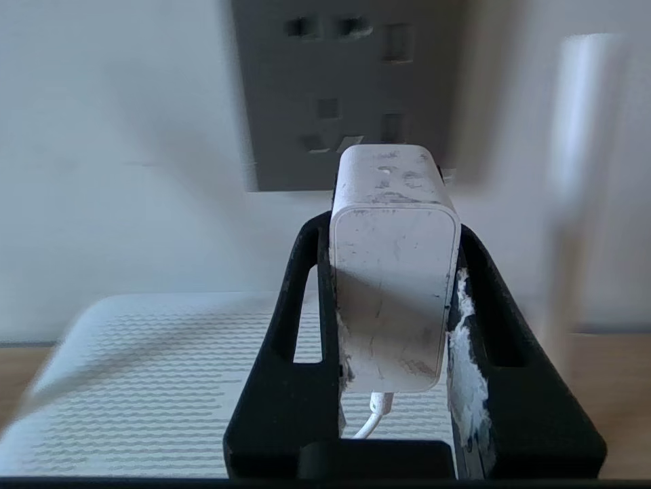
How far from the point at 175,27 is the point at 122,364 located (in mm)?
161

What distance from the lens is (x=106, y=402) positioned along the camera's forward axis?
8.42 inches

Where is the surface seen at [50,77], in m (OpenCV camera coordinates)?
(-0.106, -0.064, 0.176)

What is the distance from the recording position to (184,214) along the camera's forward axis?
21.0cm

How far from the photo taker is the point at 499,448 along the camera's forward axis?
0.062m

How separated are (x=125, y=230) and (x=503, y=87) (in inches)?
7.12

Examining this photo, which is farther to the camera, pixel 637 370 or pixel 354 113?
pixel 637 370

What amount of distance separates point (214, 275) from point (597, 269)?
206 millimetres

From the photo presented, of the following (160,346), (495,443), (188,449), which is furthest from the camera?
(160,346)

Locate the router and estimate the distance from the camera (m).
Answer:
(138, 379), 0.222 m

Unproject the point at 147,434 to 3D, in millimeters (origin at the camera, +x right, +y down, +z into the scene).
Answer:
(-80, 85, 200)

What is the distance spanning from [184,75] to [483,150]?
0.414ft

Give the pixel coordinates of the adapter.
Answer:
(394, 272)

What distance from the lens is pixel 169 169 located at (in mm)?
197

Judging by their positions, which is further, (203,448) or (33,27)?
(203,448)

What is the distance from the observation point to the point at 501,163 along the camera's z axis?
0.638 feet

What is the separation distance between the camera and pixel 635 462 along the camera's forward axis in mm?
201

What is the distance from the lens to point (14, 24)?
0.166 m

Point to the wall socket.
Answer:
(348,89)

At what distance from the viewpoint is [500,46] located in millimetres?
162
